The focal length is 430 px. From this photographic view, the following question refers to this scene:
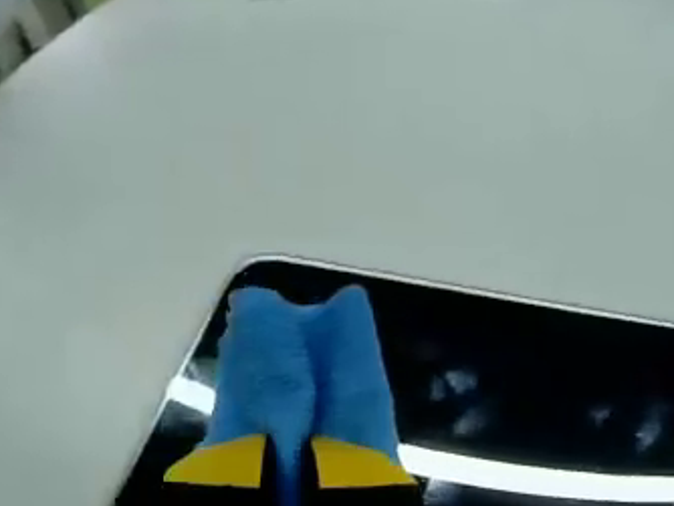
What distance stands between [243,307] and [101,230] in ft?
0.467

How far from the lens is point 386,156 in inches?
8.70

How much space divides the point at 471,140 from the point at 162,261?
17.4 cm

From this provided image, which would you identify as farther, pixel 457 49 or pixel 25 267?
pixel 457 49

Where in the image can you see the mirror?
(547,422)

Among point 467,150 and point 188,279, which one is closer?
point 188,279

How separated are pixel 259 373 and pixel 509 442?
8.4 centimetres

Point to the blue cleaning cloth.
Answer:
[295, 380]

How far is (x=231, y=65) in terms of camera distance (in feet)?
1.071

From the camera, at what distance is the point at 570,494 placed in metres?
0.106

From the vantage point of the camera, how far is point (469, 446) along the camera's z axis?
4.84 inches

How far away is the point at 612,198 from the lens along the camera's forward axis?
0.596 ft

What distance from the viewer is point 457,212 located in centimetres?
19.0

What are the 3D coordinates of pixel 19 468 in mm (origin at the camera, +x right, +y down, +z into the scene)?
(-133, 97, 129)

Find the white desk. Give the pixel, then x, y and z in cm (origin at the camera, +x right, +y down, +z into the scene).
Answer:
(446, 99), at (7.1, -9.4, 24.8)

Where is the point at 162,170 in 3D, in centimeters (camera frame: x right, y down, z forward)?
(-10.7, -5.2, 24.4)

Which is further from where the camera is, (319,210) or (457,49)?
(457,49)

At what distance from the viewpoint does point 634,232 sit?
0.167 m

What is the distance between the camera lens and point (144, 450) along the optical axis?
0.133 metres

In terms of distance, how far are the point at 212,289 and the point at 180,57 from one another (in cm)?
29.4
